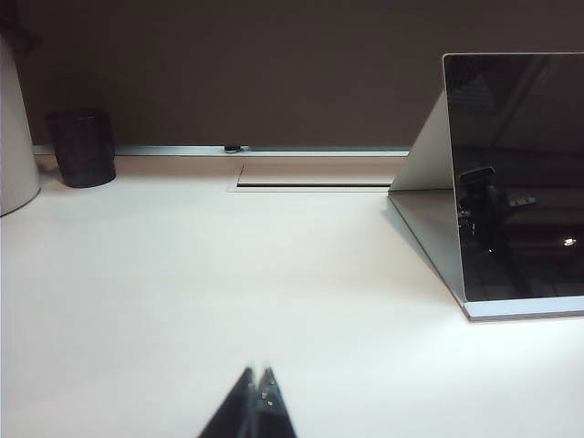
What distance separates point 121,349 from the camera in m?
0.31

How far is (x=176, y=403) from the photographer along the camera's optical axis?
27.2 cm

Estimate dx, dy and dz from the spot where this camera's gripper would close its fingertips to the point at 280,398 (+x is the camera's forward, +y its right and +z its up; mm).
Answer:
(181, -3, -80)

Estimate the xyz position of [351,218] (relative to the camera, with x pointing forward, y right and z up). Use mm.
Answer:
(505, 64, 2)

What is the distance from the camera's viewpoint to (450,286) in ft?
1.25

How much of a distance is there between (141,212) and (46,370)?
250mm

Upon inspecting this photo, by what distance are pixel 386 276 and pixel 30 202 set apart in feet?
1.51

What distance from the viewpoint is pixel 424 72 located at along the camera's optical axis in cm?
62.7

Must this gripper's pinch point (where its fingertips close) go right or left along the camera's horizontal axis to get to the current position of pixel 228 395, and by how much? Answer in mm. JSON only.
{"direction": "left", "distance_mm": 38}

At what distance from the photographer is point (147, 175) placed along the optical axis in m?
0.62

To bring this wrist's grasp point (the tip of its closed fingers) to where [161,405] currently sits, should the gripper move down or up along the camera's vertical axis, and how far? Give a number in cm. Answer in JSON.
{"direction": "down", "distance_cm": 8.3}

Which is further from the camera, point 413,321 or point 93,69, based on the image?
point 93,69

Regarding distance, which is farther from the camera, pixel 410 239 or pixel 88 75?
pixel 88 75

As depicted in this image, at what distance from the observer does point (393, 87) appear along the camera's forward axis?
2.090 ft

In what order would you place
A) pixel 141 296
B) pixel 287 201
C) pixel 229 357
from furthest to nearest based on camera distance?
pixel 287 201 → pixel 141 296 → pixel 229 357

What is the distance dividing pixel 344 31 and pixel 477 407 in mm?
511

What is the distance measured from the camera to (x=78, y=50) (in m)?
0.60

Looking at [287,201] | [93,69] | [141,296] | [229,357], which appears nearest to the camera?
[229,357]

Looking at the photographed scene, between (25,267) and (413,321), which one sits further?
(25,267)

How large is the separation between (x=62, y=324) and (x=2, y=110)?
0.973ft

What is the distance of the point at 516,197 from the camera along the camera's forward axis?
1.243ft

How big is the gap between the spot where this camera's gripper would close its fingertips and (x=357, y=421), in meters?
0.19

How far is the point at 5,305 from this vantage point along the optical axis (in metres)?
0.36

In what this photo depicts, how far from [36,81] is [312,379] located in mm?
618

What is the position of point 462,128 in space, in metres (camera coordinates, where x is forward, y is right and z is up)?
(0.378, 0.148, 0.084)

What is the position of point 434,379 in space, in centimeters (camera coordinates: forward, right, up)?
(29.0, 9.4, -11.1)

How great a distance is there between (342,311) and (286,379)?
84 millimetres
